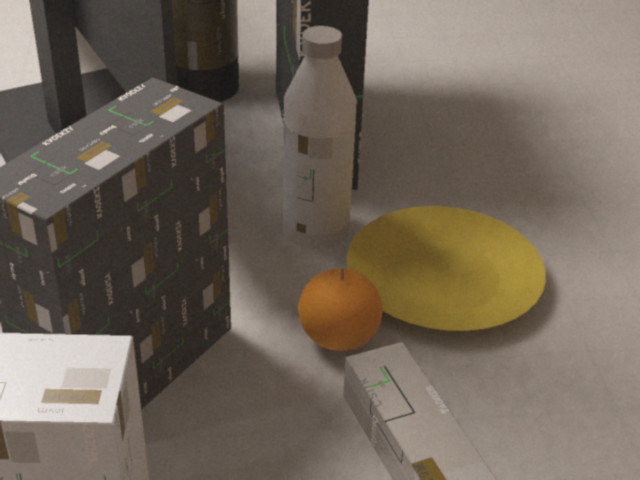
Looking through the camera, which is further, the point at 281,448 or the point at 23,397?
the point at 281,448

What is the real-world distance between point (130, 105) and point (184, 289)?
0.134 metres

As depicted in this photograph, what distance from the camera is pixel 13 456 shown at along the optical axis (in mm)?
512

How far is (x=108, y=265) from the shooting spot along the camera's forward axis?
2.059 feet

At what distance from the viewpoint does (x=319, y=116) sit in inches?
31.37

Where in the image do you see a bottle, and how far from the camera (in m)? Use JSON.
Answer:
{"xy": [318, 145], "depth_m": 0.812}

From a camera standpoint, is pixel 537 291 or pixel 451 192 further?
pixel 451 192

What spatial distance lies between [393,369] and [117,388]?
0.801 ft

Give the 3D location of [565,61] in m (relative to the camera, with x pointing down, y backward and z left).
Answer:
(-0.203, -1.165, -0.280)

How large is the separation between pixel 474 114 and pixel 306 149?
1.007ft

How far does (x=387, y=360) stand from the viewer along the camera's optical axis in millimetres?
713

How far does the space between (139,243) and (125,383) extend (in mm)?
139

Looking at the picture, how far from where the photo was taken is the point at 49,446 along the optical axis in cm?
50.8

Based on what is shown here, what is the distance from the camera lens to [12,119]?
3.320ft

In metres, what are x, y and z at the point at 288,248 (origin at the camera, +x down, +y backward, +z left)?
(0.007, -0.875, 0.027)

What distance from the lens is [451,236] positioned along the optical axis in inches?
34.82

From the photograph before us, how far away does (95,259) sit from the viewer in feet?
2.016

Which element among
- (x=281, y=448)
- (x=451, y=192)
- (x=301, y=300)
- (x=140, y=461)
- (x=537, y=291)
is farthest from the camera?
(x=451, y=192)
